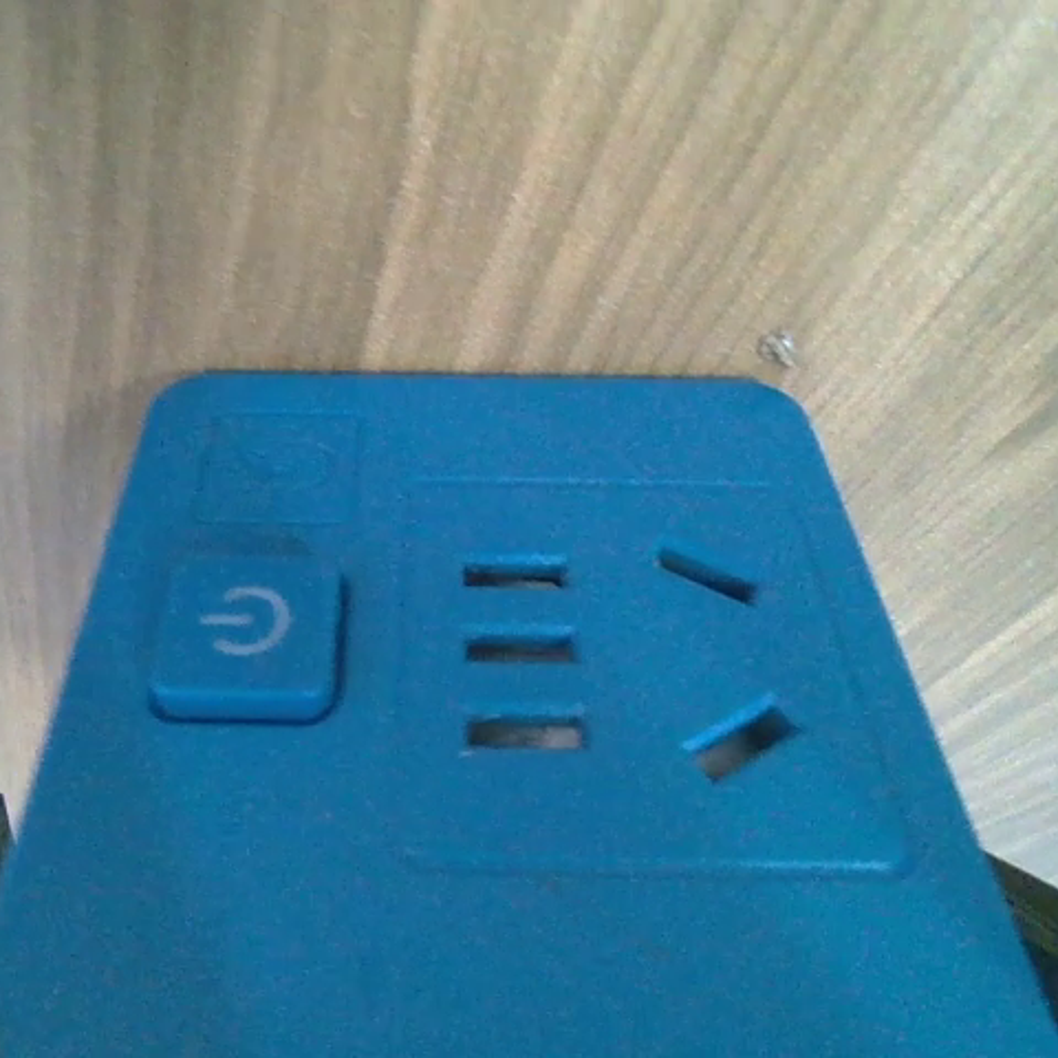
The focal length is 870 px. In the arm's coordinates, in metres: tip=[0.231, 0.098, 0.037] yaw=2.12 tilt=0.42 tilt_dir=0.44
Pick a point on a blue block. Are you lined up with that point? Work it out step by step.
Blue block: pixel (554, 761)
Where the gripper would land: (417, 629)
Gap right in the picture ≈ 0.011 m
Gap up in the picture ≈ 0.043 m (as if seen from straight overhead; perspective puts the point's pixel below the landing spot)
Picture right, in the arm's axes = (cos(yaw), sin(yaw)) = (cos(2.12), sin(2.12)) = (-0.522, 0.853)
Picture up, in the arm's axes = (-sin(yaw), cos(yaw)) = (-0.853, -0.522)
Move = gap right · picture right + gap up · picture up = 0.011 · (-0.522, 0.853) + 0.043 · (-0.853, -0.522) = (-0.042, -0.013) m
New position = tip + move = (0.231, 0.098) + (-0.042, -0.013) = (0.189, 0.085) m
Distance to move = √((-0.042)² + (-0.013)²) = 0.044 m
Lined up (within 0.02 m)? 0.044 ≥ 0.02, so no
